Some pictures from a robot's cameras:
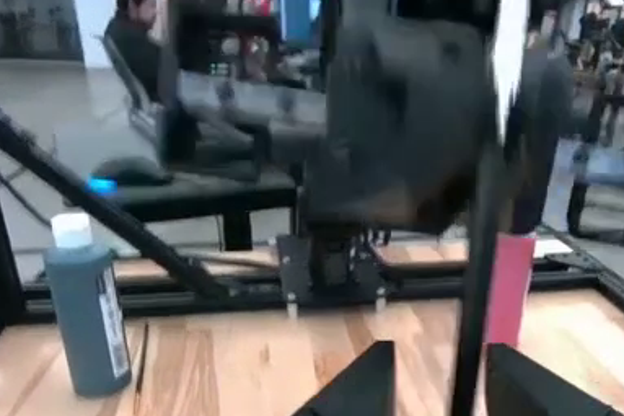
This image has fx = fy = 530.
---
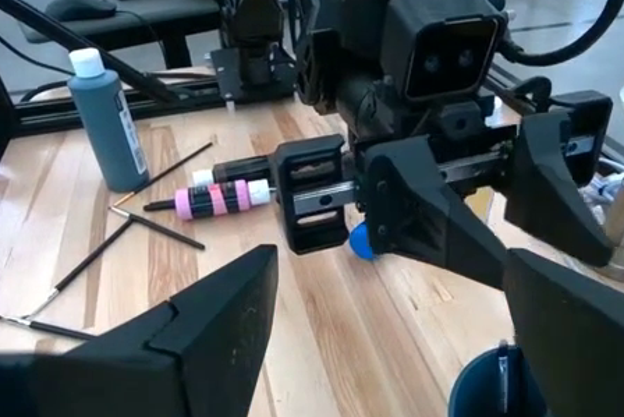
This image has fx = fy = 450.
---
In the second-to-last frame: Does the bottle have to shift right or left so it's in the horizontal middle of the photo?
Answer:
Right.
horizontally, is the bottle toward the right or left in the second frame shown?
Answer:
Left.
